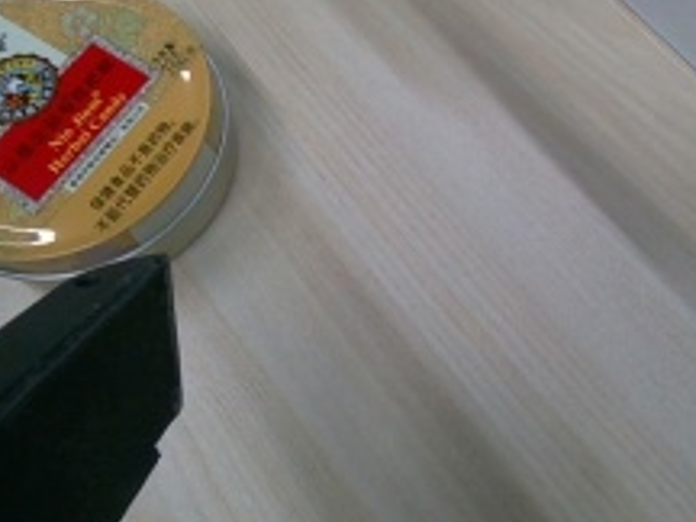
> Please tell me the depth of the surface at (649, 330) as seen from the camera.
Roughly 151 millimetres.
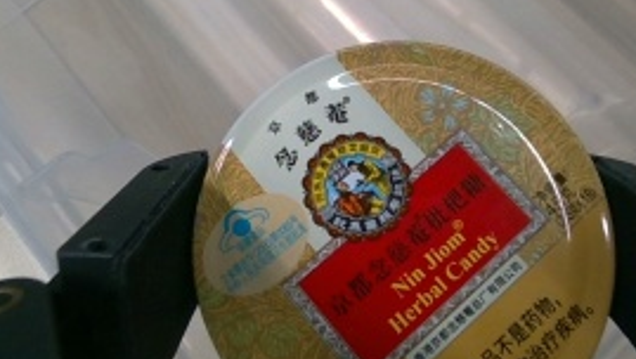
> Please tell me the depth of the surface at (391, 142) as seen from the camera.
Roughly 76 millimetres.
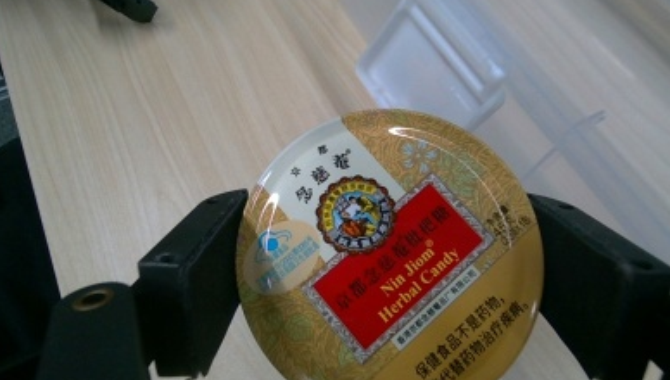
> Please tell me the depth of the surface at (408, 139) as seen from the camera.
Roughly 78 millimetres.
